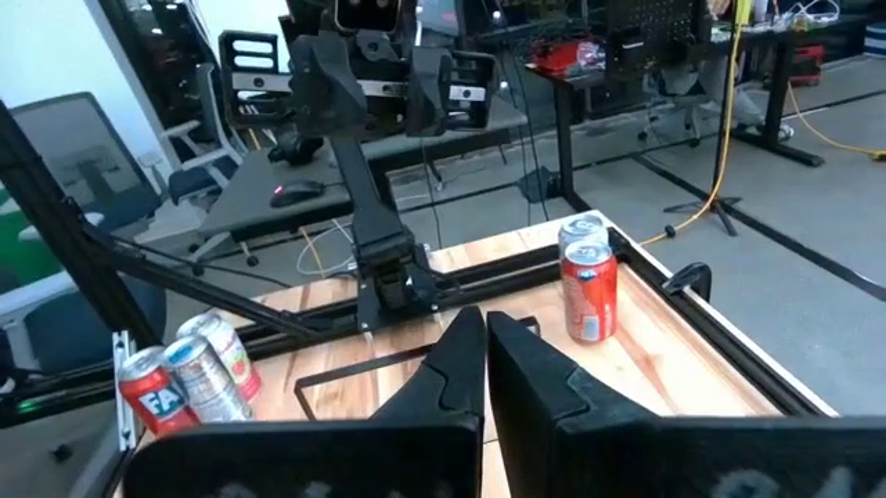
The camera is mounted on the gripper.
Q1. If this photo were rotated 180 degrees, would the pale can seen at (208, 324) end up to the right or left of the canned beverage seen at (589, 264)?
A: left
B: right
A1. B

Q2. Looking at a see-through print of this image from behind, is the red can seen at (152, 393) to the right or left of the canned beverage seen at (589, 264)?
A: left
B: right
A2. B

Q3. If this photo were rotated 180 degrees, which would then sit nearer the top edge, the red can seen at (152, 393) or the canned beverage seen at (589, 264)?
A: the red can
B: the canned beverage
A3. A

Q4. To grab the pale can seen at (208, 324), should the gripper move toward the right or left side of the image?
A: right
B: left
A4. B

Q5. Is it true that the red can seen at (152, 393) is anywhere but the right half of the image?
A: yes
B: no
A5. A

